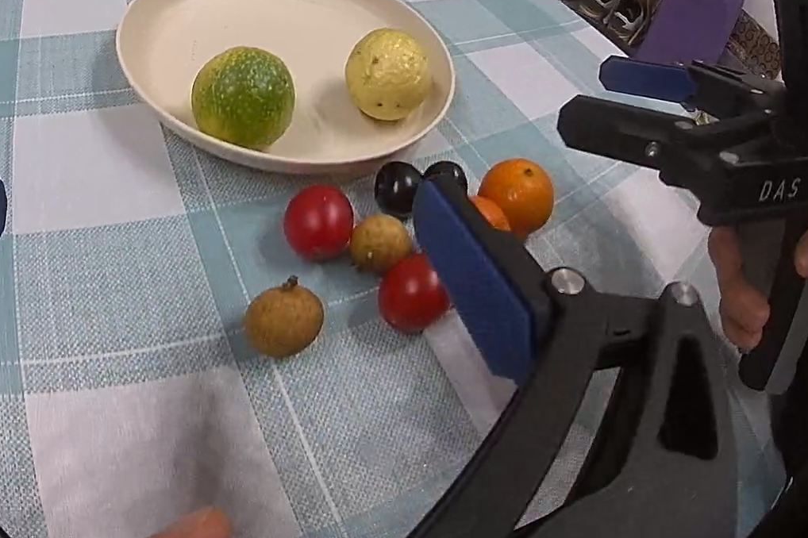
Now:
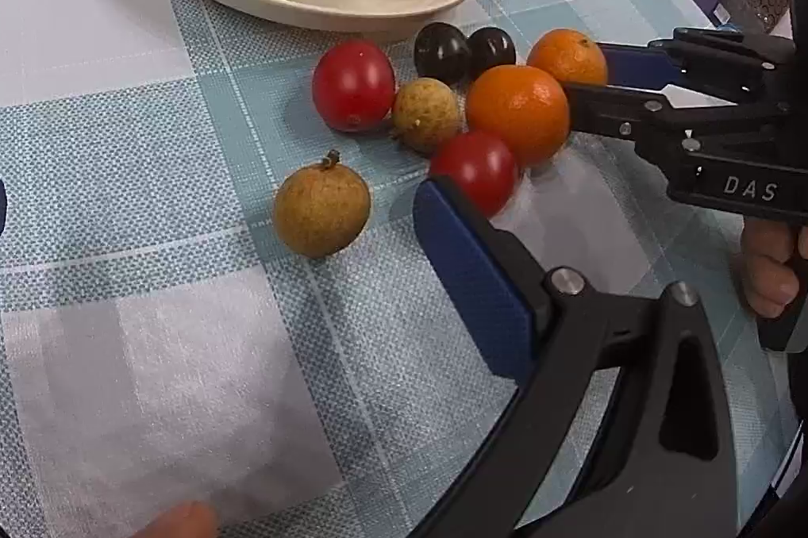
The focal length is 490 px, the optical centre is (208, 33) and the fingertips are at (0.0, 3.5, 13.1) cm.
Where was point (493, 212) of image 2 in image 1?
[432, 320]
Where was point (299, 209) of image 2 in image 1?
[262, 321]
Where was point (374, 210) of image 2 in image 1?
[330, 321]
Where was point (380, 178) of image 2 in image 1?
[339, 294]
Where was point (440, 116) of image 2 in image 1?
[390, 248]
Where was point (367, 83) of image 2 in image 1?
[328, 221]
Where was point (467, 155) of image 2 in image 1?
[412, 273]
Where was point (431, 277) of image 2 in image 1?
[380, 372]
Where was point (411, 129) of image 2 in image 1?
[364, 259]
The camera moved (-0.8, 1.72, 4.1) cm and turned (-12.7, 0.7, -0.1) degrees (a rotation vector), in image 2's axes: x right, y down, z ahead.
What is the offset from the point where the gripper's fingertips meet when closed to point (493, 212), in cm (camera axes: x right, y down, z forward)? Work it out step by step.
Same point in image 1: (432, 320)
Lens distortion: significant, but it mostly cancels in the depth
Corrected for the turn = (432, 320) rotated by (12.7, -0.7, 0.1) degrees = (404, 188)
Shift in x = 404 - 493 = -89 px
Pixels from centre = 404 - 208 = 196 px
Depth = (focal length * move right - pixels from centre * move ahead) / shift = (490 * (-0.8) - 196 * 4.1) / (-89) = (-392 - 803.6) / (-89) = -1195.6 / (-89) = 13.4 cm
Right of the camera ≈ 9.4 cm
Down from the camera ≈ 6.0 cm
From the fingertips = (right, down, depth) - fingertips = (9.4, 6.0, 13.4) - (0.0, 3.5, 13.1) = (9.4, 2.5, 0.3) cm
Between the fingers? no
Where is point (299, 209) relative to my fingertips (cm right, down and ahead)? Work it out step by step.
Same point in image 1: (262, 321)
Lens distortion: significant, but it mostly cancels in the depth
Corrected for the turn = (262, 321) rotated by (12.7, -0.7, 0.1) degrees = (251, 190)
Shift in x = 251 - 299 = -48 px
Pixels from centre = 251 - 208 = 43 px
Depth = (focal length * move right - pixels from centre * move ahead) / shift = (490 * (-0.8) - 43 * 4.1) / (-48) = (-392 - 176.3) / (-48) = -568.3 / (-48) = 11.8 cm
Right of the camera ≈ 2.3 cm
Down from the camera ≈ 4.5 cm
From the fingertips = (right, down, depth) - fingertips = (2.3, 4.5, 11.8) - (0.0, 3.5, 13.1) = (2.3, 1.0, -1.3) cm
Between the fingers? maybe
